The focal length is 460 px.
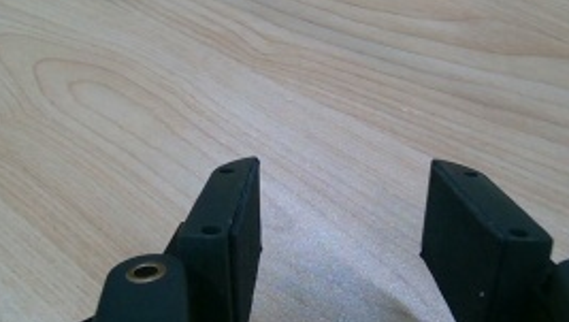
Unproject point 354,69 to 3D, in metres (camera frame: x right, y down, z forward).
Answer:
(0.027, -0.034, 0.175)

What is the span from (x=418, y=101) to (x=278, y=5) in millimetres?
80

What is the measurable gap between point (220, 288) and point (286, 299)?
4.9cm

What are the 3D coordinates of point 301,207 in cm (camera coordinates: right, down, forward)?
(0.5, 1.4, 13.6)

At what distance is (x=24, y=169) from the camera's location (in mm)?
150

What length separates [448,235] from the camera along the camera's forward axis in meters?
0.088

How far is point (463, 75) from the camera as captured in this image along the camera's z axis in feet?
0.559

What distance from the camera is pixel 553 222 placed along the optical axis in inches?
5.04

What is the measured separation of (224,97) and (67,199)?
0.062m

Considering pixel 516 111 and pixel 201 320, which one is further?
pixel 516 111

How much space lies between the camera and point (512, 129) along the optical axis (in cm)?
15.3

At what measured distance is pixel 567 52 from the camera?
17.7cm

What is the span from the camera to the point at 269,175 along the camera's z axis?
14.4cm

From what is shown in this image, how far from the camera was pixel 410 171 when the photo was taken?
142 mm

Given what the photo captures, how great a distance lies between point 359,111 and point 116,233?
0.087 m

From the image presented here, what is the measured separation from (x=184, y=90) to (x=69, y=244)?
0.067 metres

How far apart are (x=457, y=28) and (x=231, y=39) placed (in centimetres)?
9.3

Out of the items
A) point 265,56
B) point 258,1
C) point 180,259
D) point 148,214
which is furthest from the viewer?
point 258,1

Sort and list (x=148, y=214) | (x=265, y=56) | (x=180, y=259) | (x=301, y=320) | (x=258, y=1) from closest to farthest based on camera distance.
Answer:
1. (x=180, y=259)
2. (x=301, y=320)
3. (x=148, y=214)
4. (x=265, y=56)
5. (x=258, y=1)

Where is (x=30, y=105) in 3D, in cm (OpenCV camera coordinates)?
(-8.9, -1.9, 16.8)

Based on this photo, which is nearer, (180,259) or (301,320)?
(180,259)

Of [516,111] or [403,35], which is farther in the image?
[403,35]

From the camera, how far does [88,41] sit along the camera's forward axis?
0.631 feet
